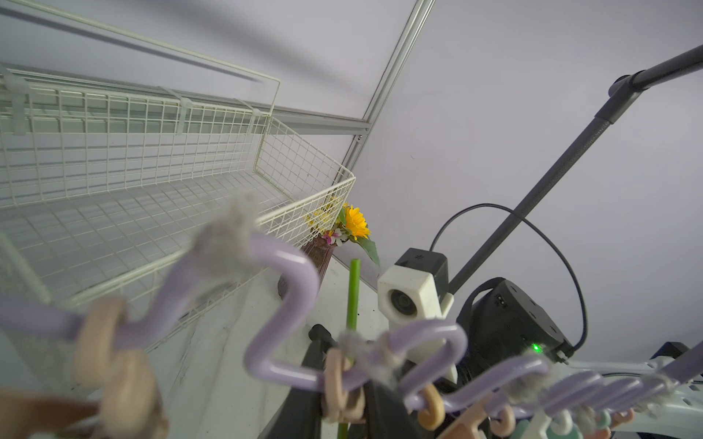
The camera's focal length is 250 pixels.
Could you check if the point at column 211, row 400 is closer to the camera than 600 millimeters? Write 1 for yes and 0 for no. 1
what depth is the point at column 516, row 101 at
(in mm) 575 millimeters
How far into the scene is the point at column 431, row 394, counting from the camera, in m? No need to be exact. 0.08 meters
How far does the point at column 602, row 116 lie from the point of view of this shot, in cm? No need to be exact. 27 centimeters
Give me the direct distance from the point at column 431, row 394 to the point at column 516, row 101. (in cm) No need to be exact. 69 centimeters
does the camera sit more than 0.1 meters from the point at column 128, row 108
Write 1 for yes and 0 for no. 1
